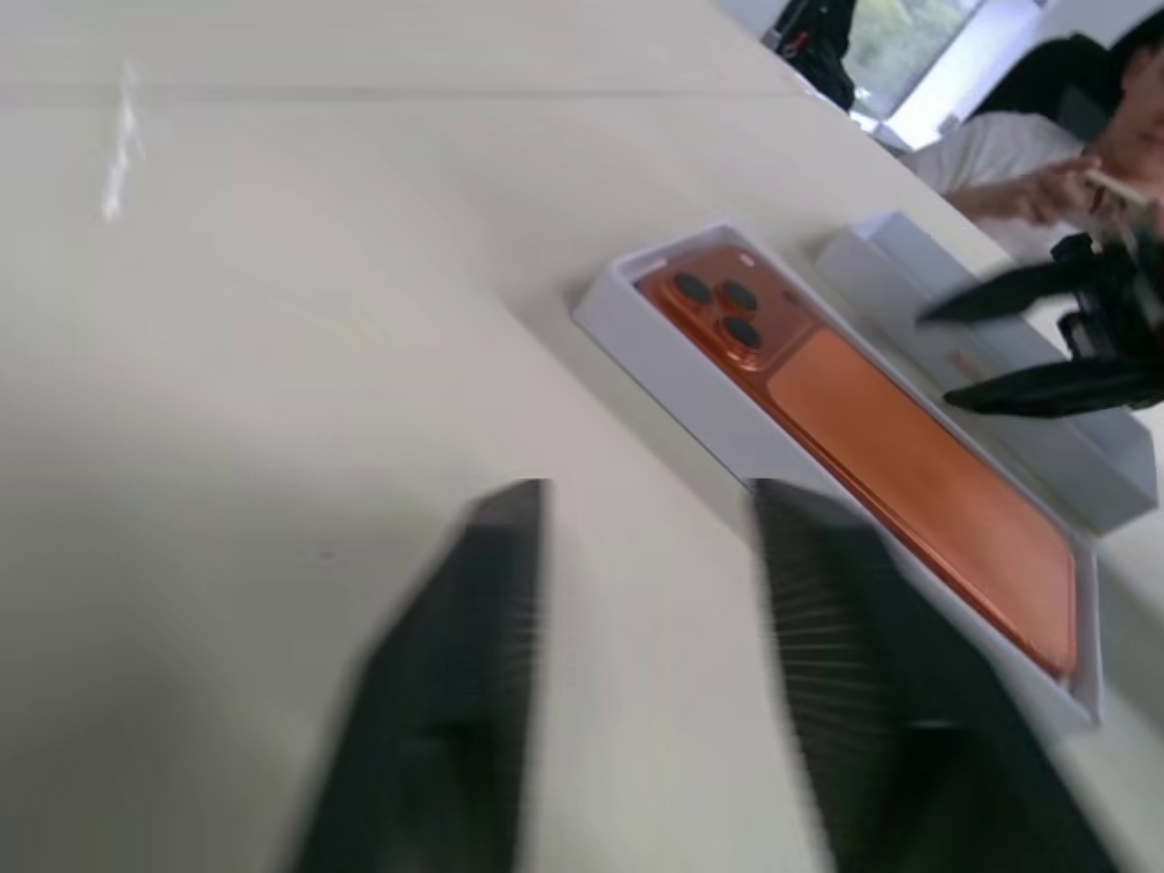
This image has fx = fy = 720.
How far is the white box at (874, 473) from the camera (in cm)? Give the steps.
Real span ≈ 17.9 cm
Opposite edges: (635, 255), (1101, 680)
Span in the image = √((1101 − 635)² + (680 − 255)²) = 631 px
Depth = focal length × real span / span in the image = 720 × 17.9 / 631 = 20.4 cm
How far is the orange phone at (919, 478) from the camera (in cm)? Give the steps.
Real span ≈ 16.3 cm
Opposite edges: (684, 258), (1076, 625)
Span in the image = √((1076 − 684)² + (625 − 258)²) = 537 px
Depth = focal length × real span / span in the image = 720 × 16.3 / 537 = 21.9 cm
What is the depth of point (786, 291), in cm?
25.8
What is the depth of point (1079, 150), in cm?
94.0
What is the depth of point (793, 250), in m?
0.359
